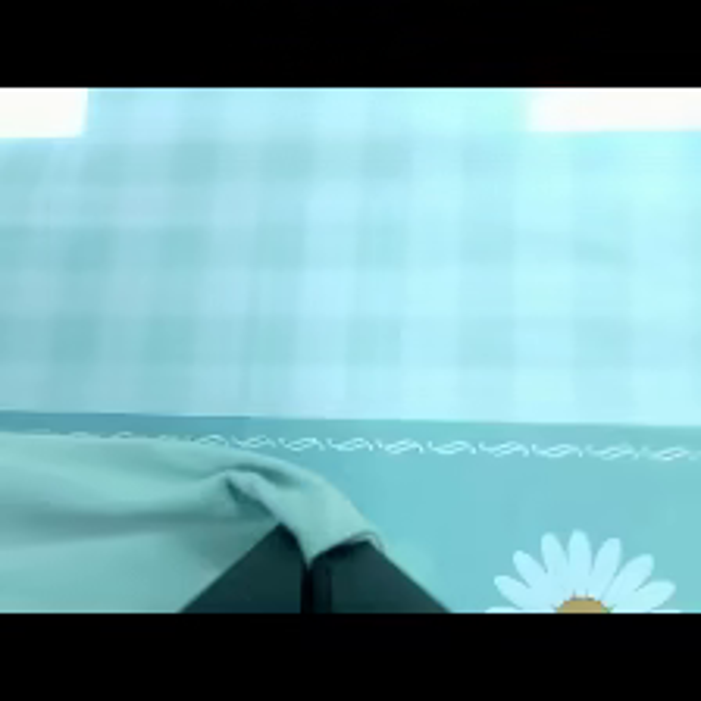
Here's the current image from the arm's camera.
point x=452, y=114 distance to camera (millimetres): 581
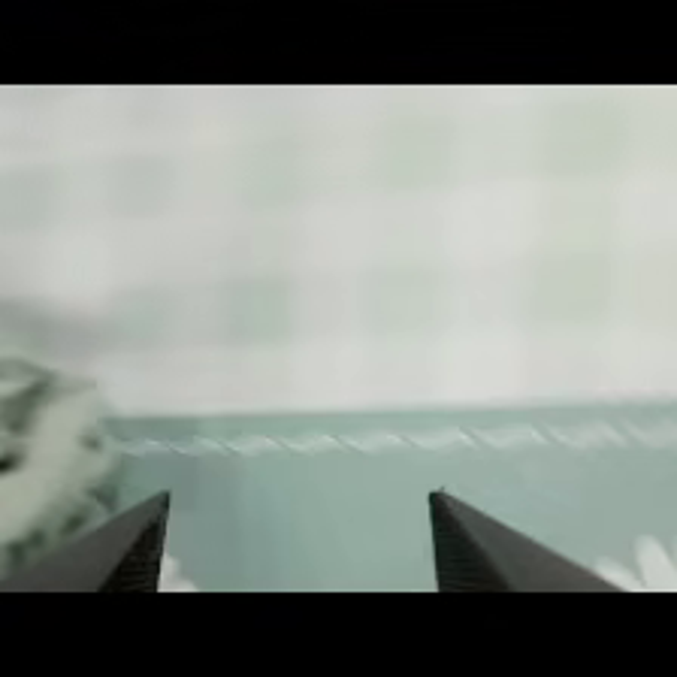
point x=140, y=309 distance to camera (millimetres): 420
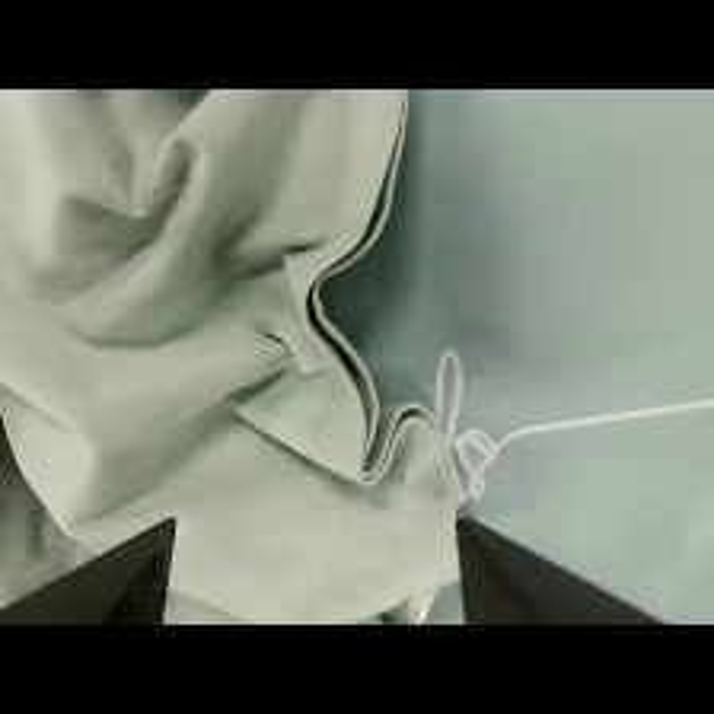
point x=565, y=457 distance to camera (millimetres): 211
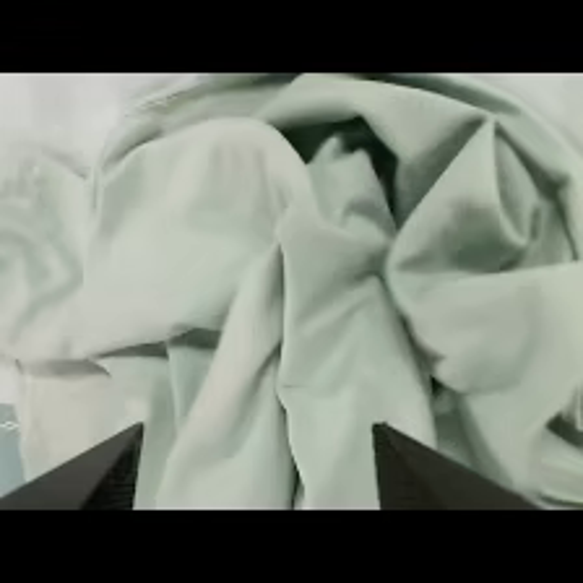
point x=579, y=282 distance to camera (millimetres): 250
